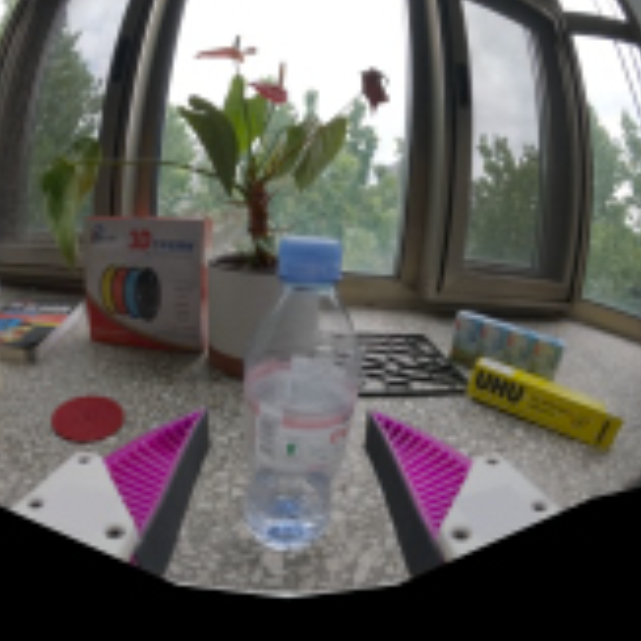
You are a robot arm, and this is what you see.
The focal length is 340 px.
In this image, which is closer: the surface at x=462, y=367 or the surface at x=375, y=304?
the surface at x=462, y=367

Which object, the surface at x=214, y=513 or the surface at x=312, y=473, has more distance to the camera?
the surface at x=214, y=513

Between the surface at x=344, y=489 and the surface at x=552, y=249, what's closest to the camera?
the surface at x=344, y=489

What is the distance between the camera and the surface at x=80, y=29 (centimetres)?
50.7 centimetres

